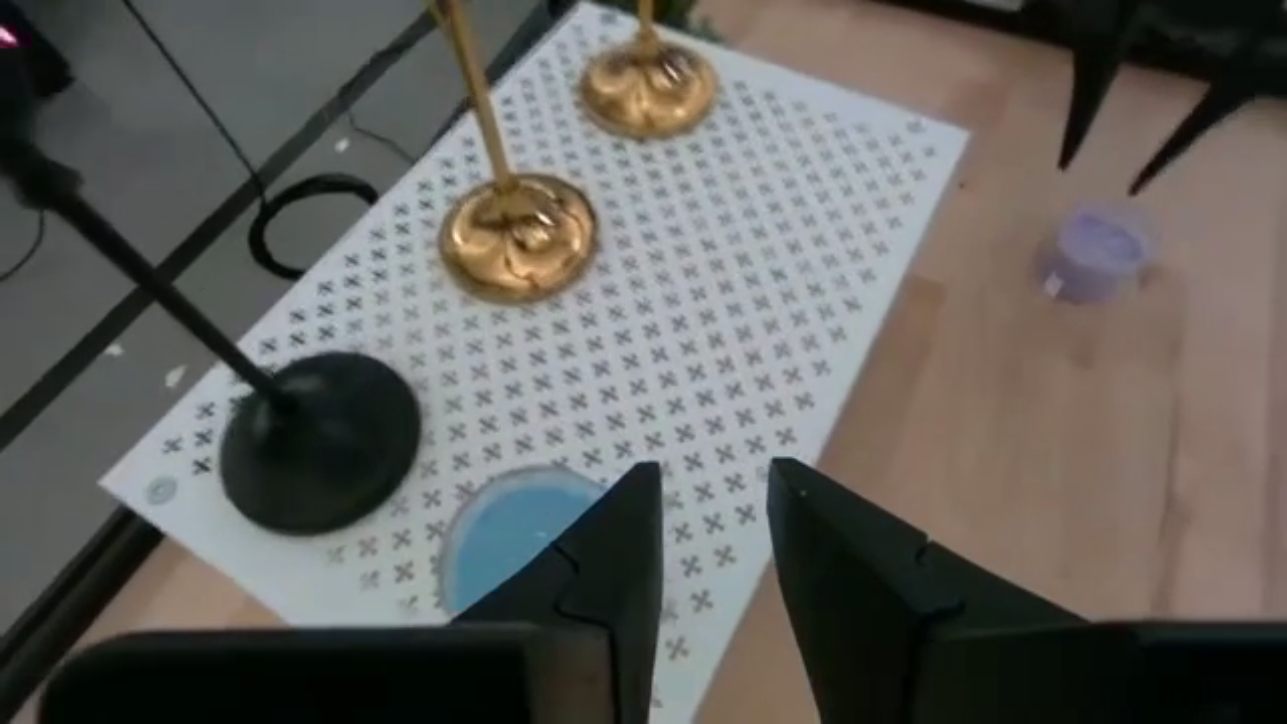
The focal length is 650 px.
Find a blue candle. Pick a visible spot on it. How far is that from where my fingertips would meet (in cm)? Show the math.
Where the fingertips would meet: pixel (709, 482), depth ≈ 11.0 cm
Blue candle: pixel (511, 544), depth ≈ 17.2 cm
Forward = object depth - fingertip depth = 17.2 - 11.0 = 6.2 cm
Right of the fingertips ≈ -4.6 cm
Down from the fingertips ≈ 2.7 cm
Total distance = √(forward² + right² + down²) = √(6.2² + (-4.6)² + 2.7²) = 8.2 cm
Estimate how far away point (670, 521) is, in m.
0.21
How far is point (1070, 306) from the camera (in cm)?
41.8
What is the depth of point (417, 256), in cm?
27.2
